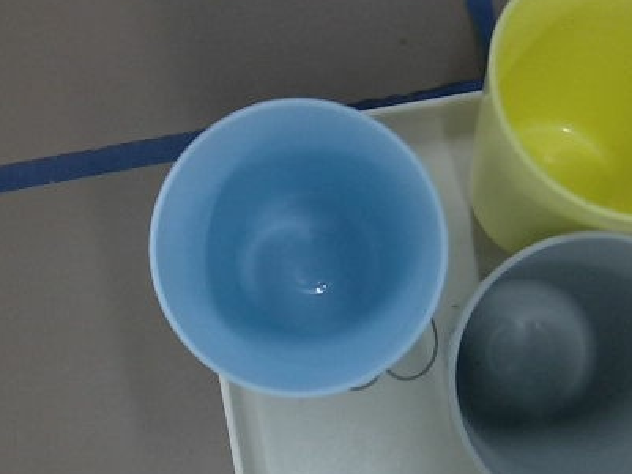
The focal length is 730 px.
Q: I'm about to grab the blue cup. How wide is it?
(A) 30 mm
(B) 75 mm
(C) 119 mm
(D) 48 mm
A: (B) 75 mm
